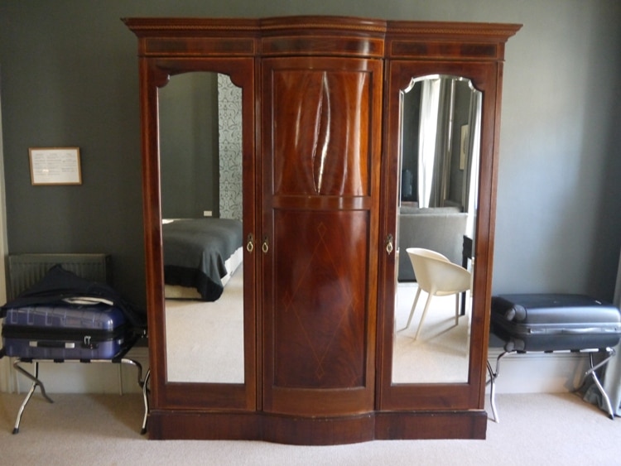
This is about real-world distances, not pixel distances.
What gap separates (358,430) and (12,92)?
2.62m

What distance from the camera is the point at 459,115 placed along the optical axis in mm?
2314

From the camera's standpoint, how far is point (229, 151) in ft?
7.44

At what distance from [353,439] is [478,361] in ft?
2.41

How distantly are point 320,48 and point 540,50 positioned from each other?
143 cm

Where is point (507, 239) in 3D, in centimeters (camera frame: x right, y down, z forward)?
(117, 4, 290)

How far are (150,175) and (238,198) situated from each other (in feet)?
1.38

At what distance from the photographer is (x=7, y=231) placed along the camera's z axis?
2.82 metres

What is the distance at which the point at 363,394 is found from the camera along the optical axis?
2.38 meters

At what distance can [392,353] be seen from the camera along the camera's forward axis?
2389 mm

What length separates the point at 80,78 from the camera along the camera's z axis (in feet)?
8.95

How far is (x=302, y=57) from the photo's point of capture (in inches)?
83.7

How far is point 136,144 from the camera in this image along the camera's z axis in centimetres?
276

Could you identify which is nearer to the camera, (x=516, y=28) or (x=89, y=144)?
(x=516, y=28)

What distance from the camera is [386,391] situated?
241 cm

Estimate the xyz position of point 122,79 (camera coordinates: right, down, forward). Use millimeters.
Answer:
(-1042, -856, 2719)

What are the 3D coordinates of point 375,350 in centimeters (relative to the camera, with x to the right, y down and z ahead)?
(32, 57, 237)

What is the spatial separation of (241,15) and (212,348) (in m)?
1.77

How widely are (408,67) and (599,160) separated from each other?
1.45 m

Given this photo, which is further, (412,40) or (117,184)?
(117,184)

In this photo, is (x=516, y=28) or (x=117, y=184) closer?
(x=516, y=28)
